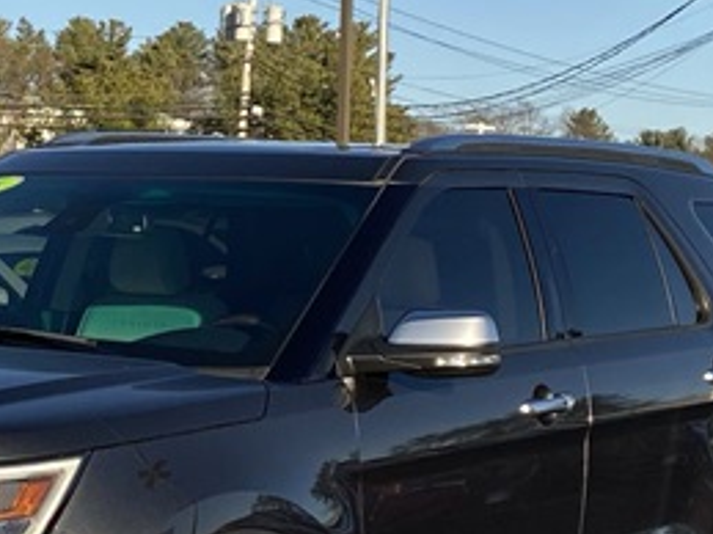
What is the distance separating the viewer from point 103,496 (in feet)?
13.6

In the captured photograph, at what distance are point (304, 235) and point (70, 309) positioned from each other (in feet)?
2.15

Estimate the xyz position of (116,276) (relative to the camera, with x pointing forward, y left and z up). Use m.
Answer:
(5.33, 0.64, -0.03)

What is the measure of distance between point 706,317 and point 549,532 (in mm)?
1379

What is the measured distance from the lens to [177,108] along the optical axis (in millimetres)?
76295

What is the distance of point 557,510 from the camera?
5.59 meters

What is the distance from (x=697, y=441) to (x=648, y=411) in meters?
0.36

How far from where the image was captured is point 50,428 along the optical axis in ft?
13.7

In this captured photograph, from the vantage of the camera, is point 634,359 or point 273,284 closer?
point 273,284

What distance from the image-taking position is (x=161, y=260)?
5.35 m

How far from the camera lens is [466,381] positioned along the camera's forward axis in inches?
210

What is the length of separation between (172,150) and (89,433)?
1801 millimetres

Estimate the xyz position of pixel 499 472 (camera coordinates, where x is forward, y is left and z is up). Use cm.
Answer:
(534, -38, -54)

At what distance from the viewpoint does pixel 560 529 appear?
561cm

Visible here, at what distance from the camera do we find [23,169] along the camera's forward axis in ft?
19.7

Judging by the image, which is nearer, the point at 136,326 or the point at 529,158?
the point at 136,326

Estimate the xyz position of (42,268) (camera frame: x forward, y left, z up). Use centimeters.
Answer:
(548, 87, 0)

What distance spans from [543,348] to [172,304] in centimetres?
116

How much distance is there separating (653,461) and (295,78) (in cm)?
6387

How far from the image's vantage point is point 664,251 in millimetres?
6600
